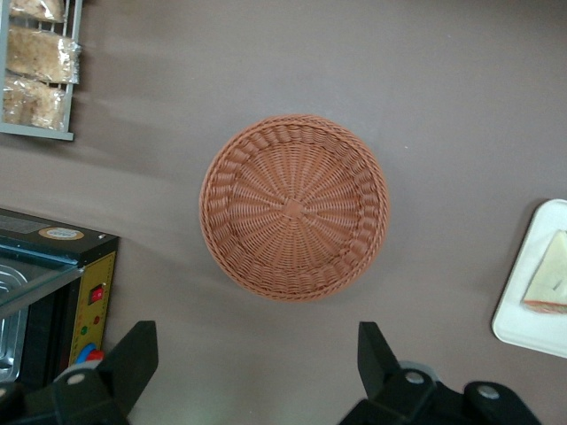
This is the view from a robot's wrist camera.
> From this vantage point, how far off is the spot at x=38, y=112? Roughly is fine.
~0.52 metres
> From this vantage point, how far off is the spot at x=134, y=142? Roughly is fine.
~0.57 metres
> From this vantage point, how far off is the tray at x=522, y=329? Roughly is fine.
~0.61 metres
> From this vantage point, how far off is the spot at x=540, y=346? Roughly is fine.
~0.62 metres
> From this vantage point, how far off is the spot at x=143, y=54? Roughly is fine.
~0.55 metres
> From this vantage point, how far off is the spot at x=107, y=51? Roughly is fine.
~0.55 metres
